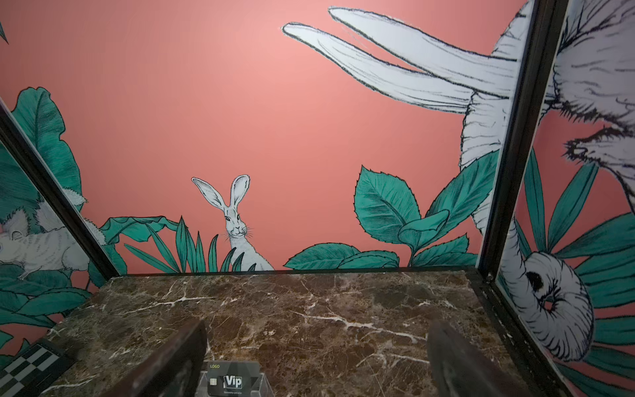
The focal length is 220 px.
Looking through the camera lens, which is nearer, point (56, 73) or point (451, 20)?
point (451, 20)

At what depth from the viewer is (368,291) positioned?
0.549 metres

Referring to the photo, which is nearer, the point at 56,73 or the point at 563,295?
the point at 563,295

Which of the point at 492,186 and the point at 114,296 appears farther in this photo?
the point at 114,296

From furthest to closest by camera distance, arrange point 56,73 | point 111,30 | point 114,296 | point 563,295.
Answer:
point 114,296 > point 56,73 > point 111,30 > point 563,295

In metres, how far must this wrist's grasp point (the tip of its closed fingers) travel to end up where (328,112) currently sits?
0.464

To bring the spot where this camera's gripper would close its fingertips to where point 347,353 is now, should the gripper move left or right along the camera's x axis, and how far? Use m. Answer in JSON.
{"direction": "right", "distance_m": 0.063}

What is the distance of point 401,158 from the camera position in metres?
0.509

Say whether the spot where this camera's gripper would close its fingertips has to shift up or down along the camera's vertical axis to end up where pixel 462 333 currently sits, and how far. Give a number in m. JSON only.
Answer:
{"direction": "down", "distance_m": 0.181}

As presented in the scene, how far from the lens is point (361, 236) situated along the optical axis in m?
0.609

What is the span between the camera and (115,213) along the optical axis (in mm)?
693

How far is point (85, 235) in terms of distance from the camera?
0.730 m

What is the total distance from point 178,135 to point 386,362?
659mm

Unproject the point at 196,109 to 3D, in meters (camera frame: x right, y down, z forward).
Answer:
(-0.280, -0.210, 0.526)

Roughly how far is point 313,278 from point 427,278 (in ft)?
0.958

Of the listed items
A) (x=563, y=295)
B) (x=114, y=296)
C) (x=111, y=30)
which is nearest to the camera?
(x=563, y=295)

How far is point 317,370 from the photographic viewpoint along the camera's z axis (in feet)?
1.368

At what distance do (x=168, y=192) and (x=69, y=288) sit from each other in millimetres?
450

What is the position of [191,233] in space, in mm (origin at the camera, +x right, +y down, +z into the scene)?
(-380, 84, 687)

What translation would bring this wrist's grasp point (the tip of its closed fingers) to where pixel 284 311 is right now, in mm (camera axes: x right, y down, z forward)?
(-73, 192, 444)

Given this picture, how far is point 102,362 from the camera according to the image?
0.503 metres

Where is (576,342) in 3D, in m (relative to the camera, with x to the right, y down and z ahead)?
(0.416, 0.204, 0.352)

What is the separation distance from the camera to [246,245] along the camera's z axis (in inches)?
26.71

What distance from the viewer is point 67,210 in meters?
0.689

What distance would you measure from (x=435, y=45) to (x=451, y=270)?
0.482m

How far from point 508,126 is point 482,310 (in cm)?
35.0

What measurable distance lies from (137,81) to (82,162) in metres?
0.314
